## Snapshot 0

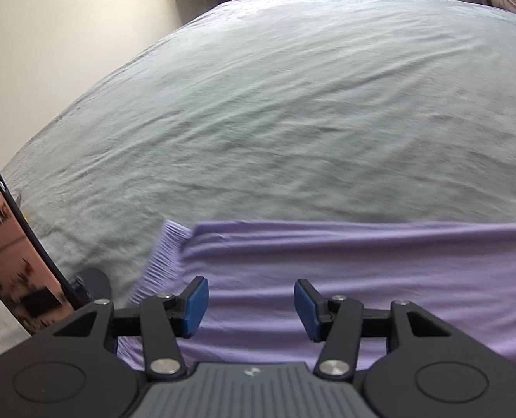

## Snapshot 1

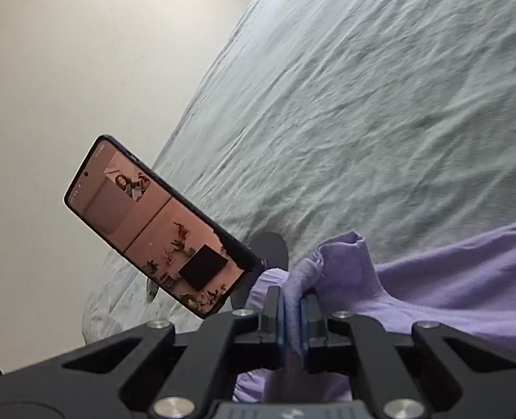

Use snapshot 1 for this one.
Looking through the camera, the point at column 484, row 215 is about 18.6 cm away.
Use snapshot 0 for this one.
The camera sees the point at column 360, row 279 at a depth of 20.3 cm.
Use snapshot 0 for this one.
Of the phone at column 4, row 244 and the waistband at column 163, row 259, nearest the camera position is the phone.
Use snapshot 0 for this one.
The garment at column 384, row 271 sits 20.1 cm from the camera.
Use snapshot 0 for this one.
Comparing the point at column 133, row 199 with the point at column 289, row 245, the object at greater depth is the point at column 133, row 199.
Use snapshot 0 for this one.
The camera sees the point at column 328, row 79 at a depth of 42.3 cm.
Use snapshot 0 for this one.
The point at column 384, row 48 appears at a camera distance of 47.4 cm.
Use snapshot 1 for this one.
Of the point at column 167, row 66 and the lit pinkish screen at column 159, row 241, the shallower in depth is the lit pinkish screen at column 159, row 241.
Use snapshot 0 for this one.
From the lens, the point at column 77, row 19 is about 115.6 cm away.
